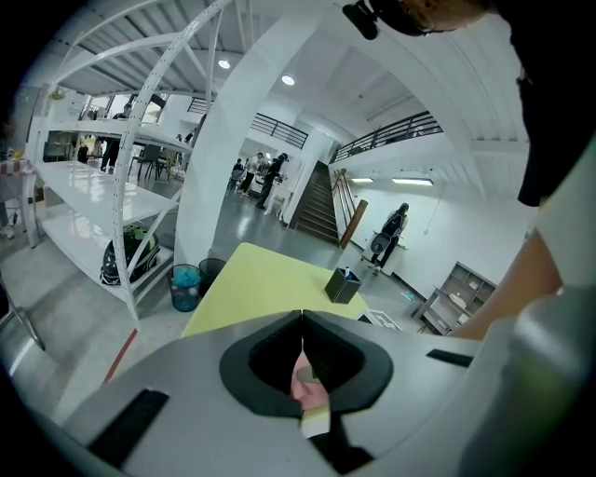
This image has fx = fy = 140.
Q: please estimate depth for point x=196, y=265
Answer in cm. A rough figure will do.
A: around 92 centimetres
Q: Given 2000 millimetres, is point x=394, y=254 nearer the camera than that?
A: no
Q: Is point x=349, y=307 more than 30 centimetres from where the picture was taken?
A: yes
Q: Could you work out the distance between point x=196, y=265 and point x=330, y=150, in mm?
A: around 6296 millimetres
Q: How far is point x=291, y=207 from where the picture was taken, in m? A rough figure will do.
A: around 2.96 metres
